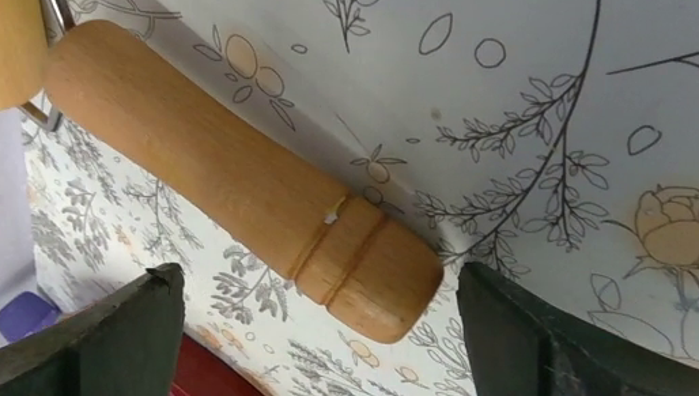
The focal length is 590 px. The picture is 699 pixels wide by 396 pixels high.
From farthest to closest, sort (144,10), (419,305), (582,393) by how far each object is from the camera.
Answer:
(144,10) > (419,305) > (582,393)

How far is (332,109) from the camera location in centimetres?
14.4

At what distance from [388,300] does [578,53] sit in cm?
6.9

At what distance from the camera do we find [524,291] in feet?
0.394

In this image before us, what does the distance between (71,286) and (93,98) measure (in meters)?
0.328

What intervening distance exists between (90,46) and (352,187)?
7.7 cm

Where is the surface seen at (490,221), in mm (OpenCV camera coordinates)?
(32, 5, 136)

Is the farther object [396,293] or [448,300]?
[448,300]

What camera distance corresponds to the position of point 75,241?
0.351 metres

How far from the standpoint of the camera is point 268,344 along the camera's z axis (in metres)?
0.265

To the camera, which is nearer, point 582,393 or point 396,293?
point 582,393

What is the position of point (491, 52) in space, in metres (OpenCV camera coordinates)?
(0.026, -0.027, 0.109)

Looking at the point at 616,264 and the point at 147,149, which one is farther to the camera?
the point at 147,149

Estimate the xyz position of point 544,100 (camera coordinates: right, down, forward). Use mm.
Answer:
(36, -18, 109)

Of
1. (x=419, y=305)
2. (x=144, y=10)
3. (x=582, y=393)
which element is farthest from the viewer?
(x=144, y=10)

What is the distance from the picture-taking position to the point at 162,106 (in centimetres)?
14.6

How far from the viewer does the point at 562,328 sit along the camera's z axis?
0.099 m

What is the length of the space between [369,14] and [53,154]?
21.8 cm

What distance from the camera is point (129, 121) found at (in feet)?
0.487

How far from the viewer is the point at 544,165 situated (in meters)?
0.118

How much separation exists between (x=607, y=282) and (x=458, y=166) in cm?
4.0

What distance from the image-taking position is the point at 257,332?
0.265 meters

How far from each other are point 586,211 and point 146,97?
10.6 centimetres
